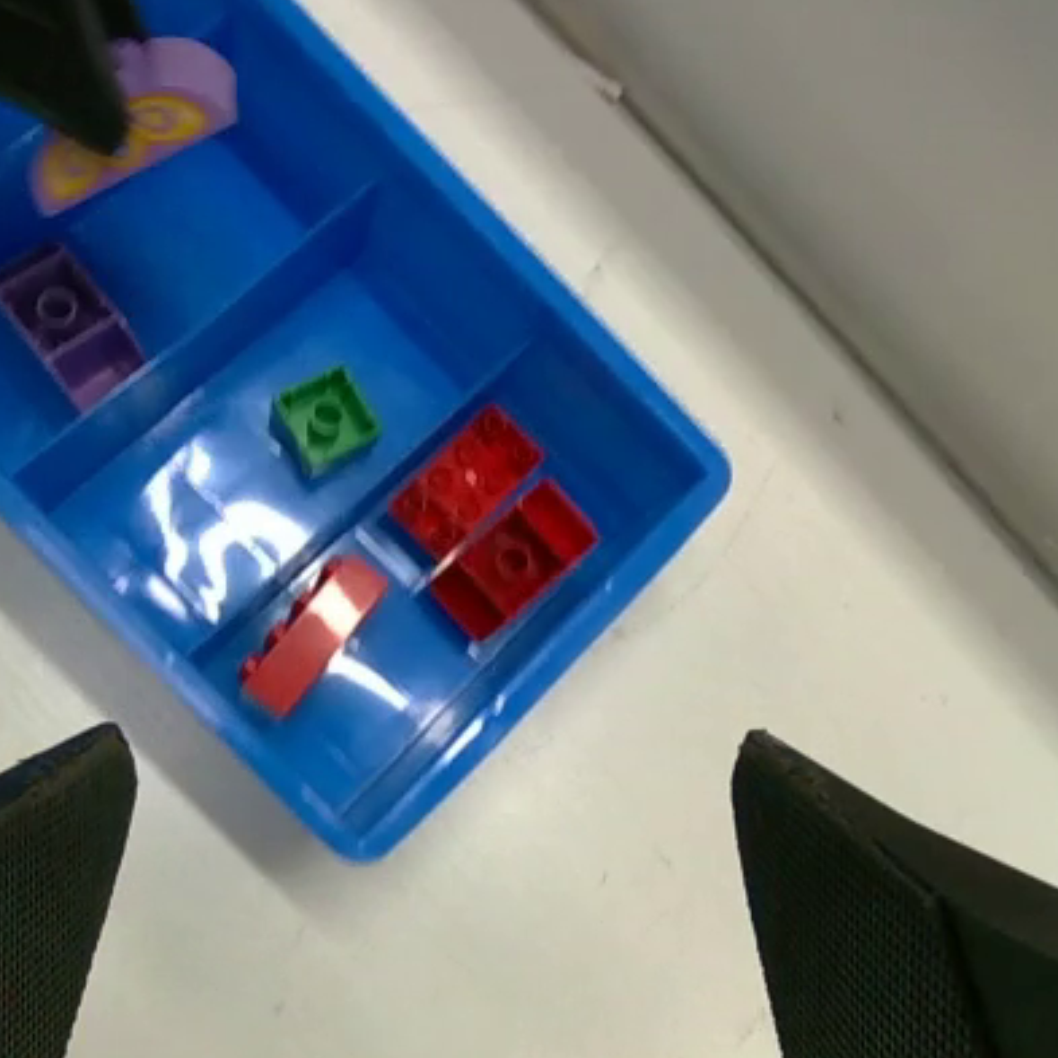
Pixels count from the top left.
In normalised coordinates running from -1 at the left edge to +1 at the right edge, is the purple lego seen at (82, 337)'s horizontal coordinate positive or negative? negative
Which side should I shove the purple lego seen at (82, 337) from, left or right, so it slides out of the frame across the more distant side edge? left
